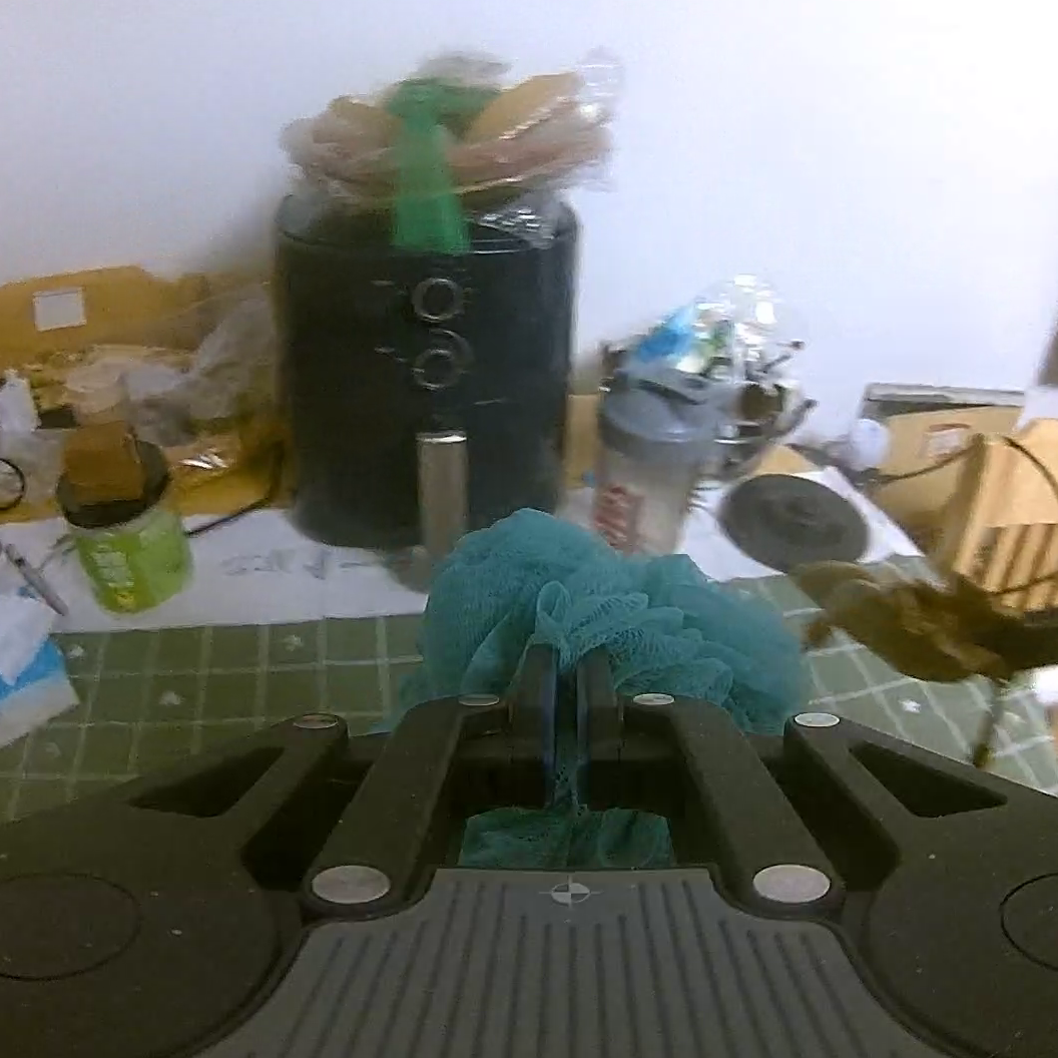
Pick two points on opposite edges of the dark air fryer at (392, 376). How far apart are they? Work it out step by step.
True size ≈ 22.3 cm
Opposite edges: (282, 373), (567, 383)
Apparent size = sqrt((567 - 282)^2 + (383 - 373)^2) = 285 px
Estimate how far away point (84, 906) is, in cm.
4.8
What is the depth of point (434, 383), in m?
0.517
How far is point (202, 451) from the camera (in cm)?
66.7
